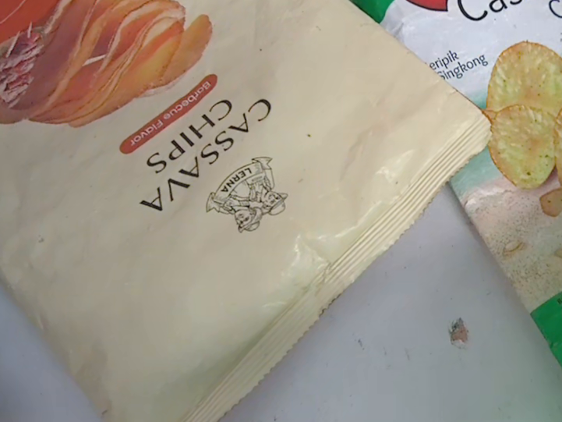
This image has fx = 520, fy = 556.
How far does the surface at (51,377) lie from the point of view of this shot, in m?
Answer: About 0.273 m
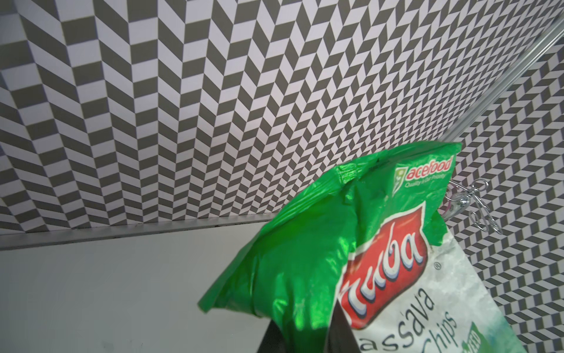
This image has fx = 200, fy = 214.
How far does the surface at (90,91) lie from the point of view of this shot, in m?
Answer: About 0.233 m
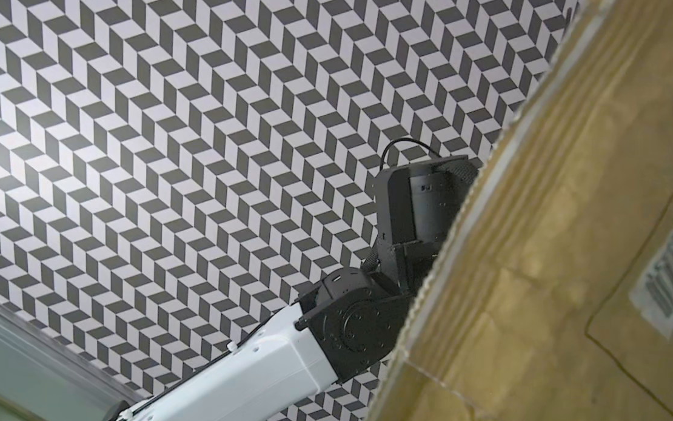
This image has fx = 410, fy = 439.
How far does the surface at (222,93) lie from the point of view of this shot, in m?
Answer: About 0.550 m
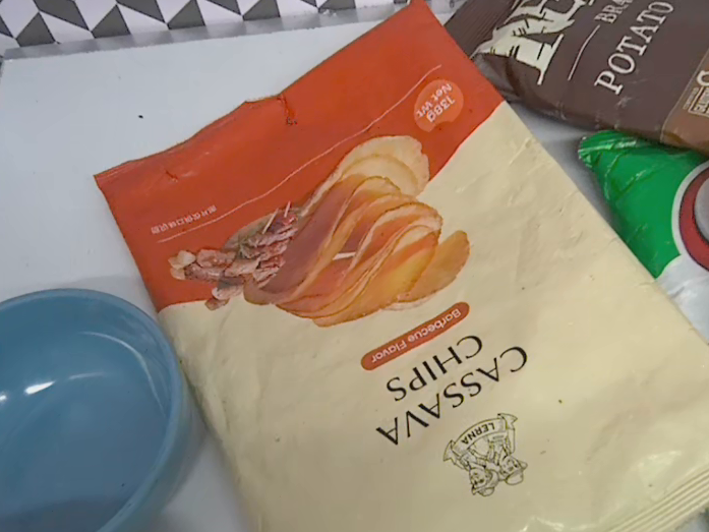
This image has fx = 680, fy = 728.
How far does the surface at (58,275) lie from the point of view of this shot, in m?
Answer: About 0.377 m
